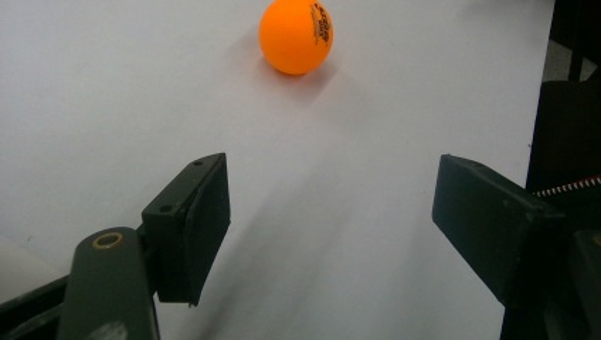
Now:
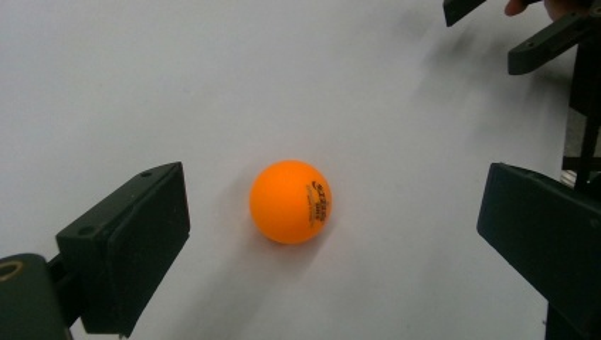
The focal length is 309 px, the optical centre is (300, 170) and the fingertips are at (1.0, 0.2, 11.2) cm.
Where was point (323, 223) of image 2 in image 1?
[327, 46]
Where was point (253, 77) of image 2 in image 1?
out of view
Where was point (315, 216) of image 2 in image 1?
[319, 32]
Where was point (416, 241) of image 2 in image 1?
[411, 83]
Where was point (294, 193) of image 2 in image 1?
[299, 13]
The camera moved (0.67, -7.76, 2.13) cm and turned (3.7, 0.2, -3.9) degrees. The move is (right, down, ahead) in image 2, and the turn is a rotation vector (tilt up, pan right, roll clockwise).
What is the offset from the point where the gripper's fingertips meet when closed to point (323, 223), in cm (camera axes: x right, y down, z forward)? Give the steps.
Match in image 1: (327, 46)
Lens distortion: small
Without the rotation = (327, 46) rotated by (-3.7, -0.2, 3.9) degrees = (333, 71)
Parallax in y = 71 − 223 = -152 px
Pixels from centre = 71 − 170 = -99 px
Depth = (focal length × move down − pixels from centre × move ahead) / parallax = (309 × (-7.76) − (-99) × 2.13) / (-152) = (-2397.84 − (-210.87)) / (-152) = -2186.97 / (-152) = 14.4 cm
Right of the camera = (x − centre x) × depth / focal length = (323 − 300) × 14.4 / 309 = 1.1 cm
Down from the camera = (y − centre y) × depth / focal length = (223 − 170) × 14.4 / 309 = 2.5 cm
Offset = (right, down, depth) − fingertips = (1.1, 2.5, 14.4) − (1.0, 0.2, 11.2) = (0.1, 2.3, 3.2) cm
If I closed now, would that point be between the fingertips? no
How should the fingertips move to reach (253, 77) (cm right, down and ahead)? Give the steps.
Match in image 1: out of view, so can't triangulate
Depth ≈ 21.6 cm
Right of the camera = (x − centre x) × depth / focal length = (253 − 300) × 21.6 / 309 = -3.3 cm
Down from the camera = (y − centre y) × depth / focal length = (77 − 170) × 21.6 / 309 = -6.5 cm
Offset = (right, down, depth) − fingertips = (-3.3, -6.5, 21.6) − (1.0, 0.2, 11.2) = (-4.3, -6.7, 10.4) cm
If I closed now, would that point be between the fingertips? no
